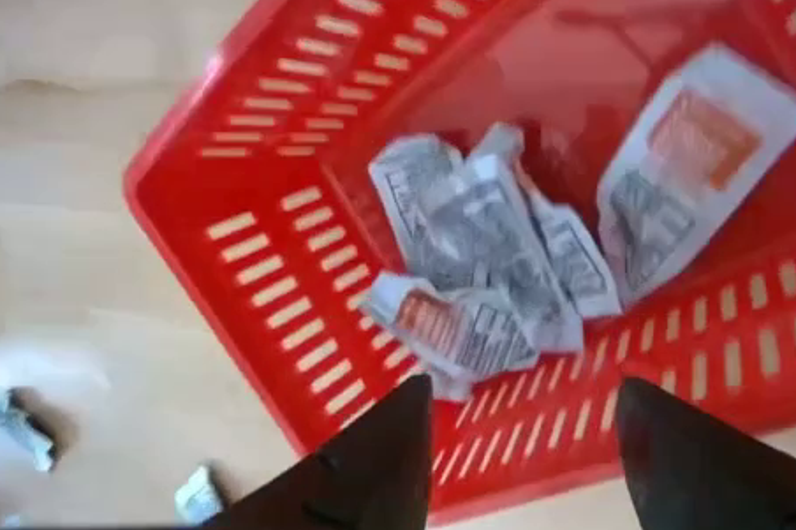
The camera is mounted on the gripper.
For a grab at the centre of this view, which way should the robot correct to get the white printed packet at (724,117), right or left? right
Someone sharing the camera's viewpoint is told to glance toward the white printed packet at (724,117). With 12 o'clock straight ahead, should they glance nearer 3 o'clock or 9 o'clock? 3 o'clock
